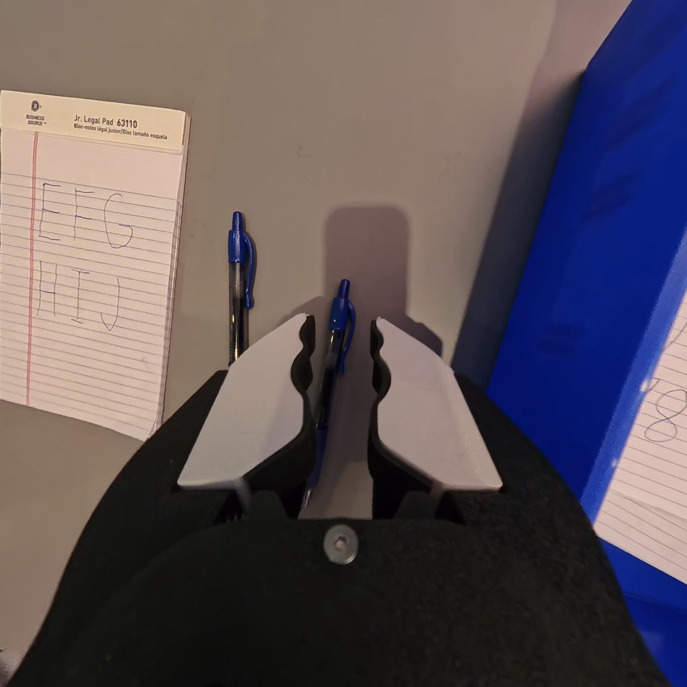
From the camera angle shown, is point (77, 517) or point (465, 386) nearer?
point (465, 386)

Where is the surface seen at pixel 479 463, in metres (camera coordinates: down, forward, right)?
(0.028, 0.066, 0.031)

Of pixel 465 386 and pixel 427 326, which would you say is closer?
pixel 465 386

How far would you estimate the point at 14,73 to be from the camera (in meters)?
0.18

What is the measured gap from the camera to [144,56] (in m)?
0.17

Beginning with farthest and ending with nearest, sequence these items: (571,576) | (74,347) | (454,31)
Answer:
(74,347), (454,31), (571,576)

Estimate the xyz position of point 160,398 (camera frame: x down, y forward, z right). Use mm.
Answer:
(37, 193, -122)

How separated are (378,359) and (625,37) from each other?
0.499 feet

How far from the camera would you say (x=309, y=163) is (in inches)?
6.43

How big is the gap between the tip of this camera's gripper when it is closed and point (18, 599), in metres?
0.35

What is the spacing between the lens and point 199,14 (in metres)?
0.16

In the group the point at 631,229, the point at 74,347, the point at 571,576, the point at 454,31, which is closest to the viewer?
the point at 571,576

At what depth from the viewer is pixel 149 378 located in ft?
0.63

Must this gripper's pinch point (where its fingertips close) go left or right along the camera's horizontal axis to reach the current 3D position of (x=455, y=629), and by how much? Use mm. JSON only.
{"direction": "right", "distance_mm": 16}

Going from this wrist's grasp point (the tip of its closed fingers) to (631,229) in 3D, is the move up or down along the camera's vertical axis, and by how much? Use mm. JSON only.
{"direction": "up", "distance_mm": 19}

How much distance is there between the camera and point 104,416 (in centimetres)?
20.0

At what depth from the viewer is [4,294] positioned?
0.653 ft

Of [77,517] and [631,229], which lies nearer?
[631,229]

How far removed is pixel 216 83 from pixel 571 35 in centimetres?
18.5

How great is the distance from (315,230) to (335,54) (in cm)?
9.1

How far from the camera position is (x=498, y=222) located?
0.505ft

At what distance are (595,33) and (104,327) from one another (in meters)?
0.32

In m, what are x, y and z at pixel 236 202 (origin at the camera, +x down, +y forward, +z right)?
(-0.084, 0.172, -0.064)

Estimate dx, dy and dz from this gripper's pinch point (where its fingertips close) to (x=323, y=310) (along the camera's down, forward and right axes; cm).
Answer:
(-1.0, 2.9, -1.1)

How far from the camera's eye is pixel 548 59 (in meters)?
0.14

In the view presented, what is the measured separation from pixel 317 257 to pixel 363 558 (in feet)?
0.49

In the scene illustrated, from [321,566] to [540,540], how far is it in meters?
0.04
